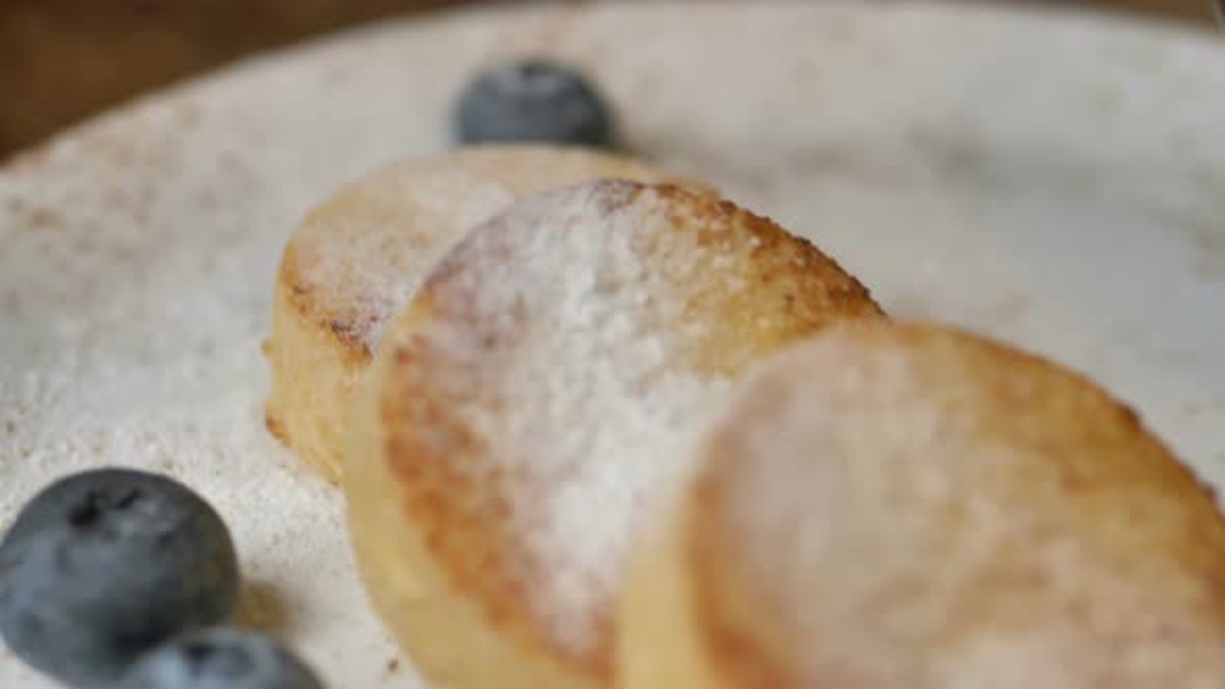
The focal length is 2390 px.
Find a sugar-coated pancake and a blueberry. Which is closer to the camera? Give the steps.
Sugar-coated pancake: pixel (387, 270), depth ≈ 20.4 cm
Blueberry: pixel (532, 106), depth ≈ 25.6 cm
Compare the depths: 20.4 < 25.6
Closer: sugar-coated pancake
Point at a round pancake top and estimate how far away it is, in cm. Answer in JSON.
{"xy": [582, 380], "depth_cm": 17.4}
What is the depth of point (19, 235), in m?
0.237
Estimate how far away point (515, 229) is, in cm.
18.1
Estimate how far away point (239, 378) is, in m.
0.221
